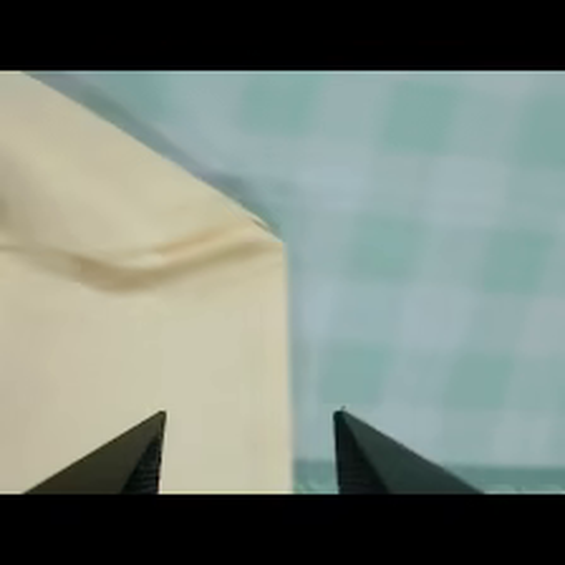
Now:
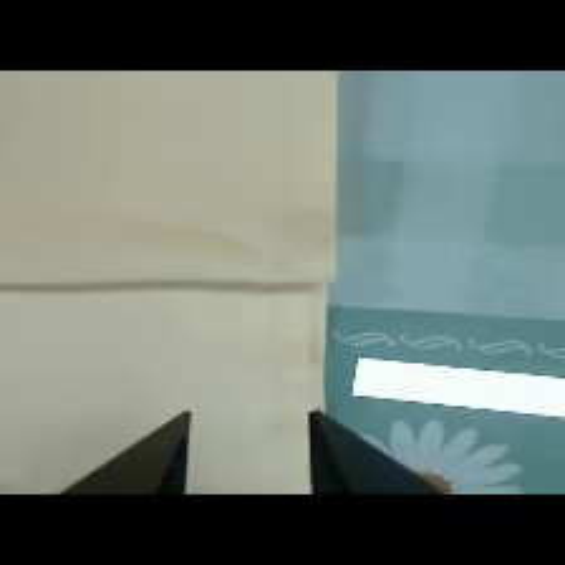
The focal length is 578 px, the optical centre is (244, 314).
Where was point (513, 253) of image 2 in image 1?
[356, 411]
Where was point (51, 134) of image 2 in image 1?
out of view
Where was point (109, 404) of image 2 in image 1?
out of view
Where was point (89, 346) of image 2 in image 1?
out of view
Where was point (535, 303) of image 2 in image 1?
hidden
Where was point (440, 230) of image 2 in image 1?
[300, 389]
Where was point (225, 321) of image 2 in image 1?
hidden
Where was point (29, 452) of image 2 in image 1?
out of view
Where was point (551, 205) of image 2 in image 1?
[379, 373]
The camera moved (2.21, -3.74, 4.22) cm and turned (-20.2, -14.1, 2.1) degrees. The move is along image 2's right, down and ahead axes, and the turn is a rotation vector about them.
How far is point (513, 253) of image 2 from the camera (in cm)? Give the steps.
Match in image 1: (356, 411)
Lens distortion: small
Corrected for the turn = (356, 411) rotated by (20.2, 14.1, -2.1) degrees = (517, 196)
Parallax in y = 196 - 253 = -57 px
Pixels from centre = 196 - 314 = -118 px
Depth = (focal length * move down - pixels from centre * move ahead) / parallax = (578 * (-3.74) - (-118) * 4.22) / (-57) = (-2161.72 - (-497.96)) / (-57) = -1663.76 / (-57) = 29.2 cm
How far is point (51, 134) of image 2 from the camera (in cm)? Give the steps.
Match in image 1: out of view, so can't triangulate
Depth ≈ 27.4 cm
